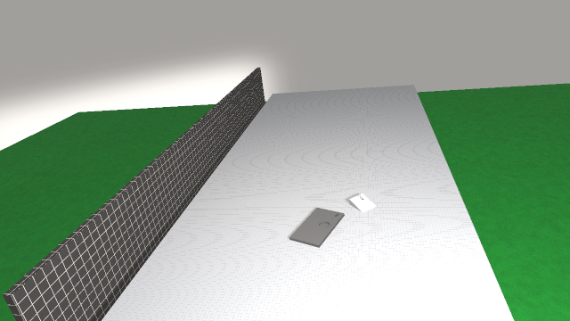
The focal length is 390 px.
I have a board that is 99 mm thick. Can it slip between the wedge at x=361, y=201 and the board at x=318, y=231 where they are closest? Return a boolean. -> False
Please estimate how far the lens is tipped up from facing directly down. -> 66°
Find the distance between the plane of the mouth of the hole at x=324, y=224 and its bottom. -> 6 mm
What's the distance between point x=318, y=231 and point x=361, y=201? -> 190 mm
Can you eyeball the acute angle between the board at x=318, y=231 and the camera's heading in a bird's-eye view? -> 34°
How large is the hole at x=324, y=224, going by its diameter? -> 32 mm
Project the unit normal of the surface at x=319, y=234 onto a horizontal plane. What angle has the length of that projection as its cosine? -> 89°
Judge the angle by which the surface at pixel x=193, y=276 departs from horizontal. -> 0°
